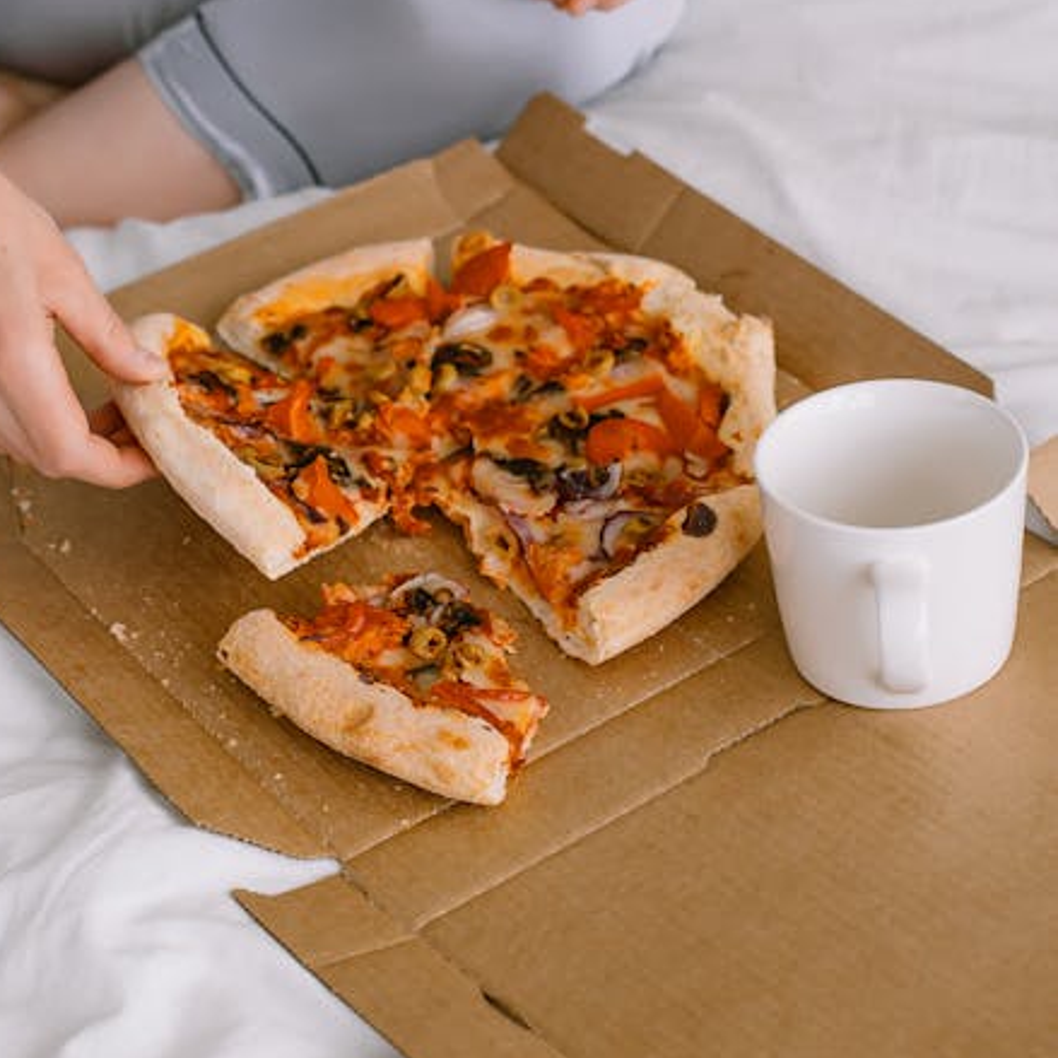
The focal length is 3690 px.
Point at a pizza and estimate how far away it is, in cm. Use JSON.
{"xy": [480, 422], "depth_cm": 142.6}
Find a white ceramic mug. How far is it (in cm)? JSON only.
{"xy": [895, 538], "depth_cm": 123.2}
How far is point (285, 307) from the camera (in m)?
1.498
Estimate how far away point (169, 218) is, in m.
1.673
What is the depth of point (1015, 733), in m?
1.271
